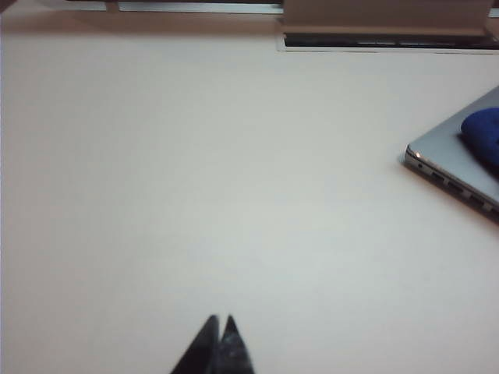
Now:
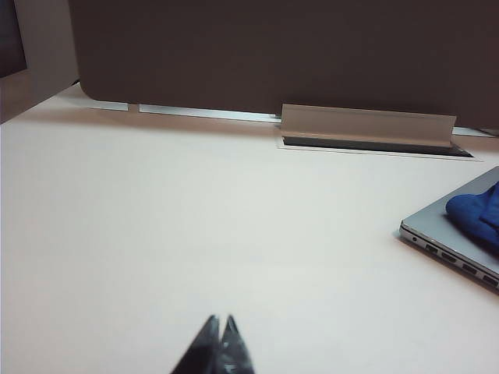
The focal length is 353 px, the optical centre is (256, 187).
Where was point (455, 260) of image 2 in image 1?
[462, 191]
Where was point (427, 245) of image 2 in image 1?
[433, 173]
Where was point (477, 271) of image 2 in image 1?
[484, 203]
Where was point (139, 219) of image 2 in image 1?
[122, 155]
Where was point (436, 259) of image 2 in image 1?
[442, 188]
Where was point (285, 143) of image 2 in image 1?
[287, 44]
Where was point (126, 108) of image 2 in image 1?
[104, 8]
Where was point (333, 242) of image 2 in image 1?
[330, 173]
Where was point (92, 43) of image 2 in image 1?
out of view
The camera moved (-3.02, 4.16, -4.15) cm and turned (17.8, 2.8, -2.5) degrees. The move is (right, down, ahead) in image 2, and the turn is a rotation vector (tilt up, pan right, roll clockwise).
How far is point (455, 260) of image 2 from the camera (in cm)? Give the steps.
Match in image 1: (462, 191)
Lens distortion: small
Without the rotation = (462, 191) rotated by (-17.8, -2.8, 2.5) degrees = (448, 312)
Parallax in y = 312 - 260 = 52 px
Pixels from centre = 312 - 187 = 125 px
Depth = (focal length * move down - pixels from centre * move ahead) / parallax = (353 * 4.16 - 125 * (-4.15)) / 52 = (1468.48 - (-518.75)) / 52 = 1987.23 / 52 = 38.2 cm
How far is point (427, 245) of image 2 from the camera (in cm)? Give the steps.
Match in image 1: (433, 173)
Lens distortion: small
Without the rotation = (433, 173) rotated by (-17.8, -2.8, 2.5) degrees = (416, 292)
Parallax in y = 292 - 245 = 47 px
Pixels from centre = 292 - 187 = 105 px
Depth = (focal length * move down - pixels from centre * move ahead) / parallax = (353 * 4.16 - 105 * (-4.15)) / 47 = (1468.48 - (-435.75)) / 47 = 1904.23 / 47 = 40.5 cm
